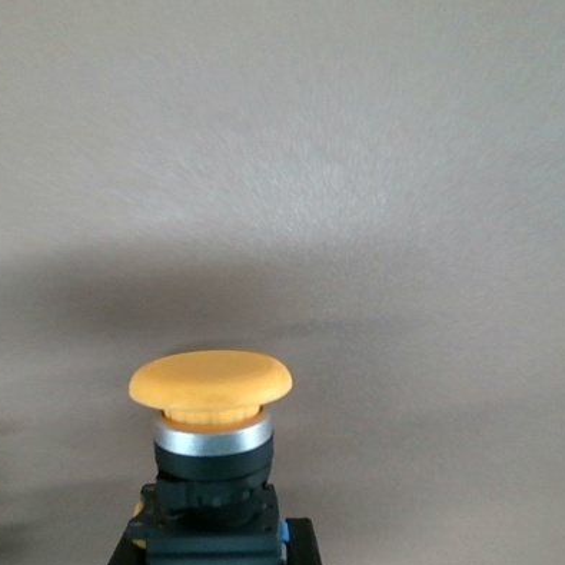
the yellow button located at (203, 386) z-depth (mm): 135
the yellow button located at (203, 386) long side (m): 0.041
